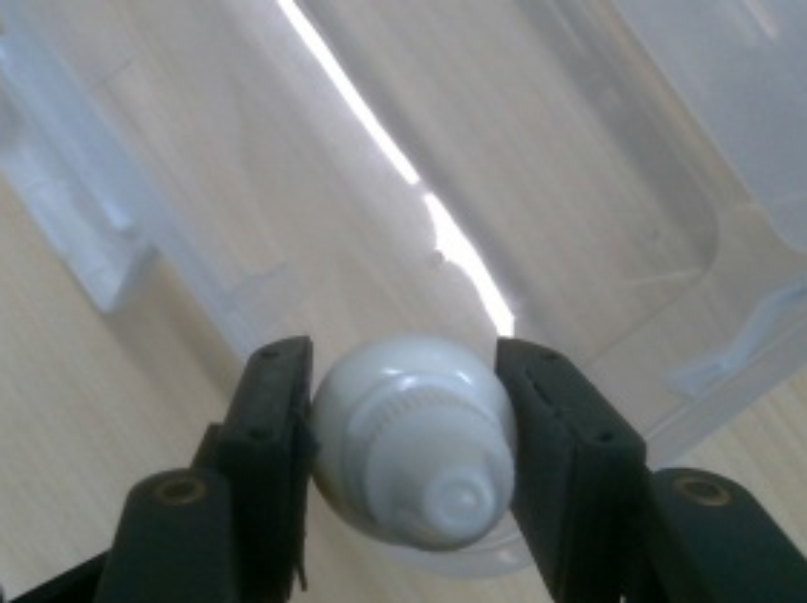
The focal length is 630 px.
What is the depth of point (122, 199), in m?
0.159
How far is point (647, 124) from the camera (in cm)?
26.1
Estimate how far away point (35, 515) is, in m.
0.257
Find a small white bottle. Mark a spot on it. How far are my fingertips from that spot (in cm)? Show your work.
Where the fingertips would meet: pixel (393, 380), depth ≈ 11.2 cm
Small white bottle: pixel (409, 409), depth ≈ 7.9 cm
Forward = object depth - fingertip depth = 7.9 - 11.2 = -3.3 cm
Right of the fingertips ≈ -0.1 cm
Down from the fingertips ≈ 0.2 cm
Total distance = √(forward² + right² + down²) = √((-3.3)² + (-0.1)² + 0.2²) = 3.3 cm
